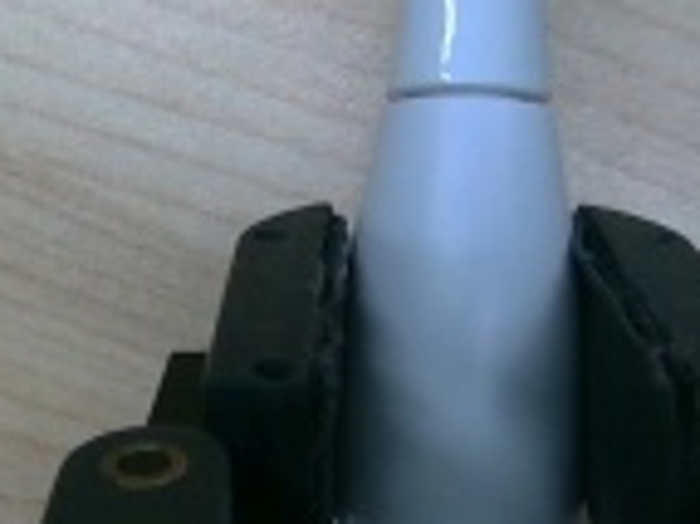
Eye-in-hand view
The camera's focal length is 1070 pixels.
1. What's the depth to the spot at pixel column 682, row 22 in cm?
11.8
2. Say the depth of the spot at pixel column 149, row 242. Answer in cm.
12.2
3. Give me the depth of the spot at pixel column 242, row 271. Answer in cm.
8.8
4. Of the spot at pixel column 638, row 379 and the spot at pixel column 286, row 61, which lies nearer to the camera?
spot at pixel column 638, row 379
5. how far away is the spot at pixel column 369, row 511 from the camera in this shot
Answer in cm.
8.7
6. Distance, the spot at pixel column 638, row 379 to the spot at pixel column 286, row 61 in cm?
6.1
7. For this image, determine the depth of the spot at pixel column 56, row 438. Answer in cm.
12.2
